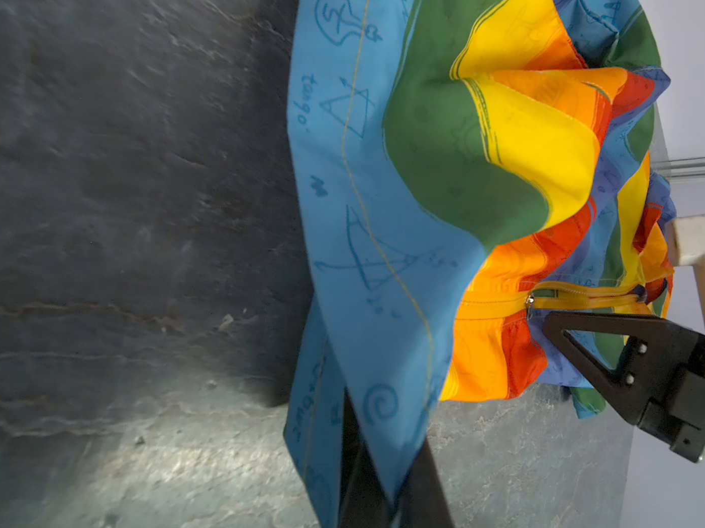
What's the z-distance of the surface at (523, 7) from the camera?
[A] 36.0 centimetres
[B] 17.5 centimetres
B
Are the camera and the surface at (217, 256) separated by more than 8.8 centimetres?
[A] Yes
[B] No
A
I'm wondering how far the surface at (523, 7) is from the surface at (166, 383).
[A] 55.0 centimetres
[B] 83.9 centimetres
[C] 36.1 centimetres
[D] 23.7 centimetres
D
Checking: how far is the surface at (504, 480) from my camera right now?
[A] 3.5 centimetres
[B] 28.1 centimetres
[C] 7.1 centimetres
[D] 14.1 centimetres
B
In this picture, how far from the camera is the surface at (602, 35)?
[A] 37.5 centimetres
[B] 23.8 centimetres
B
